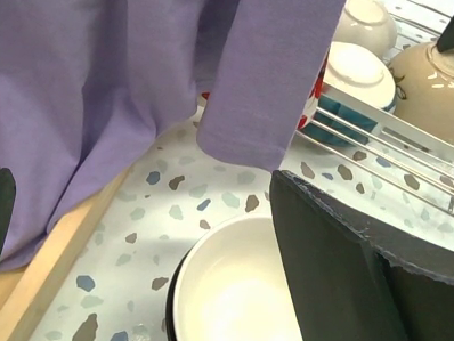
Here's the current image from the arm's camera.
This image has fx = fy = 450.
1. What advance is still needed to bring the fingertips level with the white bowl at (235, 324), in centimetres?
Estimated 0.7 centimetres.
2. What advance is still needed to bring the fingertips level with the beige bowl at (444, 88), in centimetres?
Estimated 21.9 centimetres.
